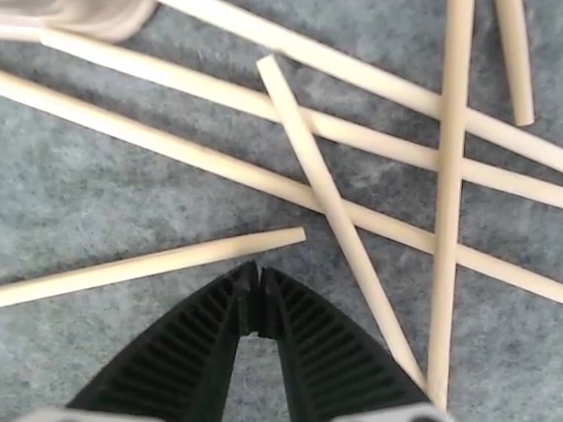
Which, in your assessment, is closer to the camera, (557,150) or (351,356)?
(351,356)

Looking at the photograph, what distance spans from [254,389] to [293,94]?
0.095m

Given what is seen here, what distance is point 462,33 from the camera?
11.6 cm

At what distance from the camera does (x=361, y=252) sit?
13.3 cm

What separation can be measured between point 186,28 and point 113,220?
0.184ft

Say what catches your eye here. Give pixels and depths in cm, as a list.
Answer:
- wooden chopstick (166, 263): 12.9 cm

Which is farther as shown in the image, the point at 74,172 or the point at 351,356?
the point at 74,172

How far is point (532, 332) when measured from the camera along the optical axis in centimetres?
15.1

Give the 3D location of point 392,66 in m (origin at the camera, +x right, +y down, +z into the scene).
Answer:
(0.030, -0.039, 0.122)

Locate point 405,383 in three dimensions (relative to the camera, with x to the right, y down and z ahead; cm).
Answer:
(2.3, 3.2, 8.5)

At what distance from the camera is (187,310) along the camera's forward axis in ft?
0.341

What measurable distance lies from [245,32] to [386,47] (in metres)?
0.038

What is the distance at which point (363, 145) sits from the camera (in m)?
0.126

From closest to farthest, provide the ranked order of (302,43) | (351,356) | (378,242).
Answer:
(351,356)
(302,43)
(378,242)

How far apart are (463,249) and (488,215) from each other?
0.041 feet

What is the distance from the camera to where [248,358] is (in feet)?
0.475

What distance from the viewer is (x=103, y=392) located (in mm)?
82

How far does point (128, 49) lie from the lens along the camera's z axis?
0.115m
